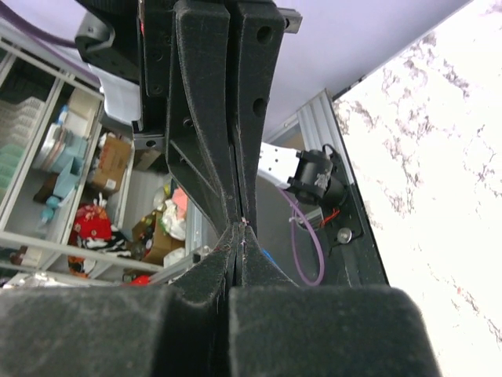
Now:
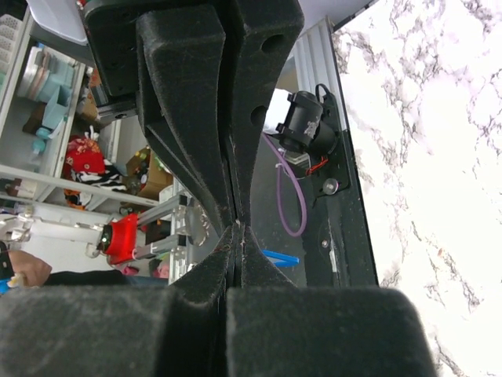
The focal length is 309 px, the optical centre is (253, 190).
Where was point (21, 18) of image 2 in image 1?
[44, 100]
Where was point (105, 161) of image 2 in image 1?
[112, 227]
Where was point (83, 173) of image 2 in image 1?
[89, 240]
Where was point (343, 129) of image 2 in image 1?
[351, 182]
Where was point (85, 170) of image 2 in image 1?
[92, 236]
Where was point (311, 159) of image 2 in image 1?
[324, 212]
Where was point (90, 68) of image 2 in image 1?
[102, 140]
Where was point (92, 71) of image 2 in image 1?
[104, 143]
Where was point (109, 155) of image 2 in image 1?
[116, 222]
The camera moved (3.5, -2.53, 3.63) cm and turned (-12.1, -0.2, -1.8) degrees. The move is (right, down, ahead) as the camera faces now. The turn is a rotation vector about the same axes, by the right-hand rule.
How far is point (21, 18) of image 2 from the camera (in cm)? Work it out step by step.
In image 1: (44, 100)
Lens distortion: small
With the camera's turn undone = (44, 100) rotated by (12.1, 0.2, 1.8) degrees = (30, 16)
Disparity in x = 30 - 21 = 9 px, too small to triangulate
Depth: about 201.1 cm
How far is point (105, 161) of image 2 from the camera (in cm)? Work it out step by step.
In image 1: (112, 227)
Lens distortion: small
With the camera's turn undone = (112, 227) rotated by (12.1, 0.2, 1.8) degrees = (113, 157)
Disparity in x = 113 - 105 = 8 px, too small to triangulate
Depth: about 194.7 cm
